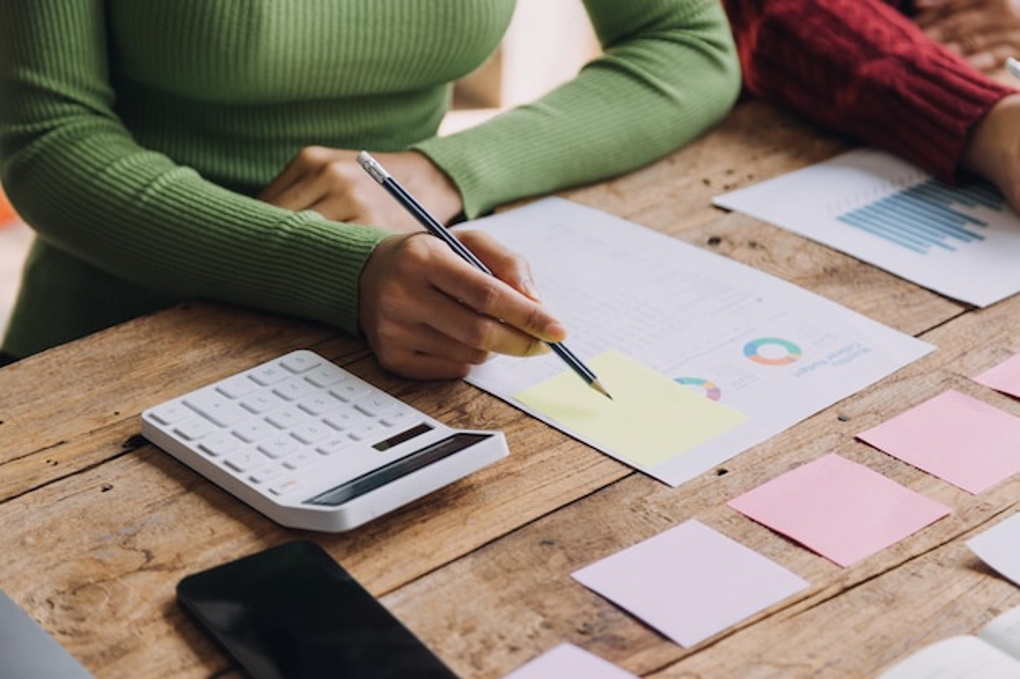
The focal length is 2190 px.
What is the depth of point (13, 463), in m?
0.996
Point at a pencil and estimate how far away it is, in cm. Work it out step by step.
Location: (463, 253)
Endpoints: (359, 155), (610, 396)
Apparent span = sqrt((610 - 359)**2 + (396 - 155)**2) = 348 px
True span ~ 17.0 cm
Depth = focal length * true span / apparent span = 2190 * 17.0 / 348 = 107.0 cm
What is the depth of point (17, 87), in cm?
120.2
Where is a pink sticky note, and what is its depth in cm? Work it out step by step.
Location: (690, 582)
Endpoints: (574, 578), (805, 585)
Apparent span = sqrt((805 - 574)**2 + (585 - 578)**2) = 231 px
True span ~ 9.7 cm
Depth = focal length * true span / apparent span = 2190 * 9.7 / 231 = 92.0 cm
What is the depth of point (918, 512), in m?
0.961
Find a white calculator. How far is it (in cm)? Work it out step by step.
Location: (315, 442)
Endpoints: (142, 422), (504, 455)
Apparent span = sqrt((504 - 142)**2 + (455 - 422)**2) = 364 px
True span ~ 16.3 cm
Depth = focal length * true span / apparent span = 2190 * 16.3 / 364 = 98.1 cm
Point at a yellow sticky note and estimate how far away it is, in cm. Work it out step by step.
Location: (631, 411)
Endpoints: (514, 394), (743, 420)
Apparent span = sqrt((743 - 514)**2 + (420 - 394)**2) = 230 px
True span ~ 10.9 cm
Depth = focal length * true span / apparent span = 2190 * 10.9 / 230 = 103.8 cm
